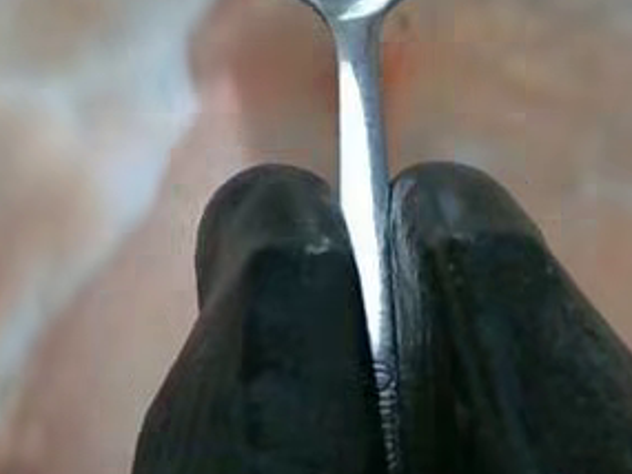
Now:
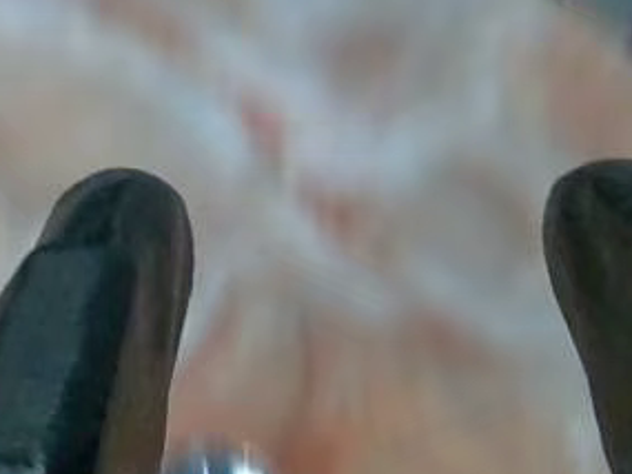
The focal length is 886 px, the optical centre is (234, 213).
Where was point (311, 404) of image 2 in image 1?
hidden
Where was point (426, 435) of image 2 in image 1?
[496, 49]
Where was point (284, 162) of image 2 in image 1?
out of view
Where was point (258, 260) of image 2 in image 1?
out of view
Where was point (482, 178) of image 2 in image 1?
out of view
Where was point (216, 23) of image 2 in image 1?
out of view
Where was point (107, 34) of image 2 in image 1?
out of view
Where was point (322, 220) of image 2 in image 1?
out of view
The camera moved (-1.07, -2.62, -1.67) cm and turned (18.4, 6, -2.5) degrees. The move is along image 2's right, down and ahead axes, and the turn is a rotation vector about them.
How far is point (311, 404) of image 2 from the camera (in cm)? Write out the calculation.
In image 1: hidden, so can't triangulate
Depth by eye ≈ 23.8 cm
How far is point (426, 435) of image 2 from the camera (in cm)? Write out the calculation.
In image 1: (496, 49)
Lens distortion: small
Without the rotation = (496, 49) rotated by (-18.4, -6, 2.5) degrees = (397, 346)
Disparity in y = 346 − 435 = -89 px
Pixels from centre = 346 − 213 = 133 px
Depth = (focal length × move down − pixels from centre × move ahead) / disparity = (886 × (-2.62) − 133 × (-1.67)) / (-89) = (-2321.32 − (-222.11)) / (-89) = -2099.21 / (-89) = 23.6 cm
